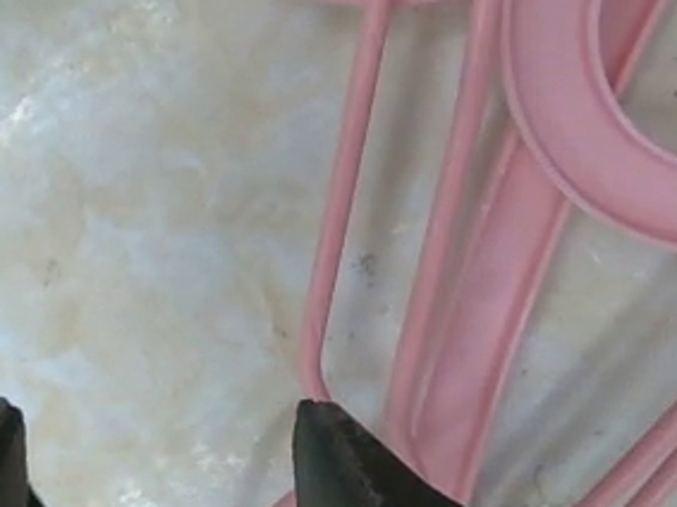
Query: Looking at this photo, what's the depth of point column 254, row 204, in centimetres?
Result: approximately 20.1 centimetres
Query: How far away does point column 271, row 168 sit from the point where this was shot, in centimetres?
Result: approximately 19.9 centimetres
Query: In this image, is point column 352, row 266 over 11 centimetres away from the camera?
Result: yes
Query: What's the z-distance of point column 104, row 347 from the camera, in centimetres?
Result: approximately 20.7 centimetres
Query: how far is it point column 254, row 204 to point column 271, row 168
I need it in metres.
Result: approximately 0.008 metres
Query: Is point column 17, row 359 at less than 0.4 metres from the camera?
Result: yes
